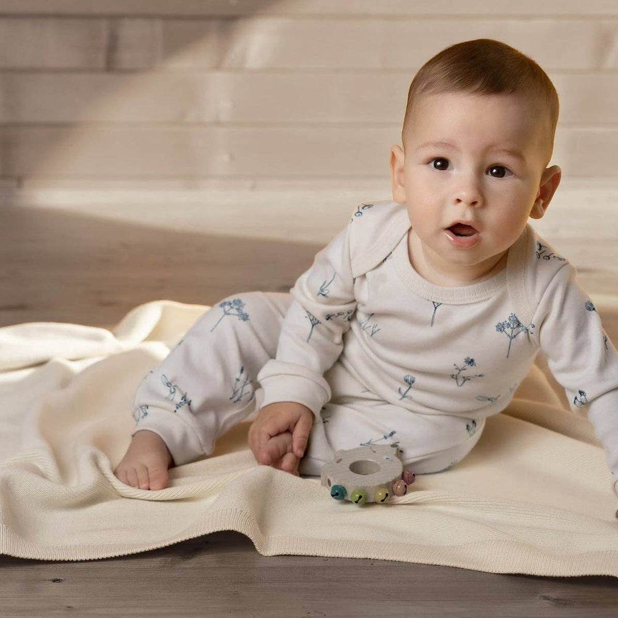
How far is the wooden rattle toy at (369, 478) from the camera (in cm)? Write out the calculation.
Endpoints: (320, 473), (404, 473)
True size ≈ 6.6 cm
Apparent size = 404 − 320 = 84 px
Focal length ≈ 2130 px
Depth = focal length × true size / apparent size = 2130 × 6.6 / 84 = 167.4 cm
